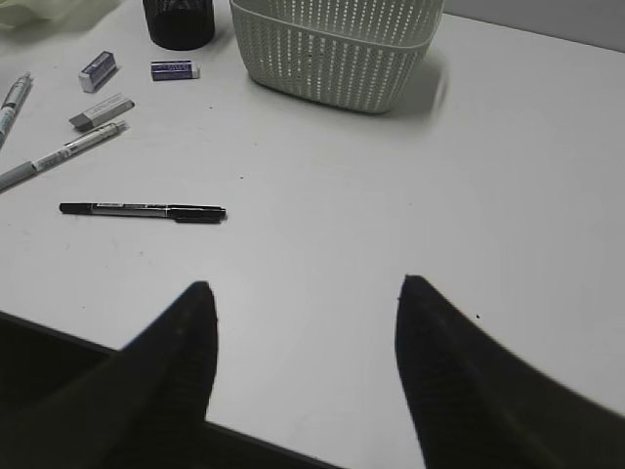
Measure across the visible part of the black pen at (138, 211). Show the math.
True size ≈ 13.7 cm
Edge pixels: (59, 209), (225, 215)
Apparent size = √((225 - 59)² + (215 - 209)²) = 166 px
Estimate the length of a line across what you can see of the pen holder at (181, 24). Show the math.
True size ≈ 7.3 cm
Edge pixels: (147, 25), (214, 25)
Apparent size = 214 - 147 = 67 px
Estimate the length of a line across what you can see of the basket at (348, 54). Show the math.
True size ≈ 18.2 cm
Edge pixels: (242, 56), (422, 56)
Apparent size = 422 - 242 = 180 px
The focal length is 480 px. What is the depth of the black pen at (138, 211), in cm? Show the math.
Distance from the camera = focal length · true size / apparent size = 480 · 13.7 / 166 = 39.6 cm
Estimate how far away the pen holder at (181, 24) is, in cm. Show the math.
Distance from the camera = focal length · true size / apparent size = 480 · 7.3 / 67 = 52.3 cm
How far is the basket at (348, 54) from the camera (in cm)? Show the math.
Distance from the camera = focal length · true size / apparent size = 480 · 18.2 / 180 = 48.5 cm
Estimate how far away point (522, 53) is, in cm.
59.8
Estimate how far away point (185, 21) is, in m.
0.54
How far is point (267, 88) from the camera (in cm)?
52.5
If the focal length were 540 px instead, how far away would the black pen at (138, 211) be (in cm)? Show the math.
Distance from the camera = focal length · true size / apparent size = 540 · 13.7 / 166 = 44.6 cm
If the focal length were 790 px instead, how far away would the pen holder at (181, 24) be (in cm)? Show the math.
Distance from the camera = focal length · true size / apparent size = 790 · 7.3 / 67 = 86.1 cm
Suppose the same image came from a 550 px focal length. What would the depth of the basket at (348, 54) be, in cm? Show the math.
Distance from the camera = focal length · true size / apparent size = 550 · 18.2 / 180 = 55.6 cm
